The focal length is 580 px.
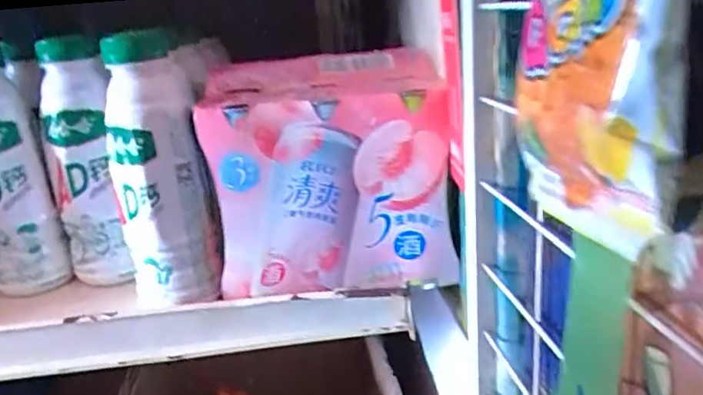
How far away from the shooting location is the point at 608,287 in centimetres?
19.3

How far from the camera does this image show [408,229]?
0.399 m

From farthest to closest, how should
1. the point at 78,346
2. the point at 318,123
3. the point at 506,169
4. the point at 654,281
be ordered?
the point at 78,346, the point at 318,123, the point at 506,169, the point at 654,281

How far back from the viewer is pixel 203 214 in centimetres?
39.1

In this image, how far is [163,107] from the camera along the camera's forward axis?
1.223ft

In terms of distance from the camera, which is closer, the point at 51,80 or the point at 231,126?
the point at 231,126

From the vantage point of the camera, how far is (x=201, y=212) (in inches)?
15.39

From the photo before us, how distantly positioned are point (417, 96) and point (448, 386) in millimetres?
421

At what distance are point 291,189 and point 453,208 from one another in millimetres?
109

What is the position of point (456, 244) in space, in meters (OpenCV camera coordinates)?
(0.074, 0.033, 0.403)

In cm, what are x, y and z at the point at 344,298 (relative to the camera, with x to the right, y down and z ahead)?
(-0.5, 7.1, 40.4)

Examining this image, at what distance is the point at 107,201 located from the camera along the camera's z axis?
441 mm

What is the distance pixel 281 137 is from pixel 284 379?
442 mm

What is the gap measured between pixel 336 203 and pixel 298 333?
0.329ft

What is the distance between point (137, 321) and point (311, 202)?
150 millimetres

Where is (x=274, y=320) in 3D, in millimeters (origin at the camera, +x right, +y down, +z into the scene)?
(-54, 87, 407)

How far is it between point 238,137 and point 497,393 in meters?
0.228

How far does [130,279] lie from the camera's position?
46.8cm

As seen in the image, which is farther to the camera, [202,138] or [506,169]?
[202,138]

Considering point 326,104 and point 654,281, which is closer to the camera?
point 654,281

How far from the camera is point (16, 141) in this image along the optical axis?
428 millimetres

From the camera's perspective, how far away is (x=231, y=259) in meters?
0.398

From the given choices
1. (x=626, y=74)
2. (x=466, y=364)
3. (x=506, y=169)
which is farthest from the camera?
(x=466, y=364)
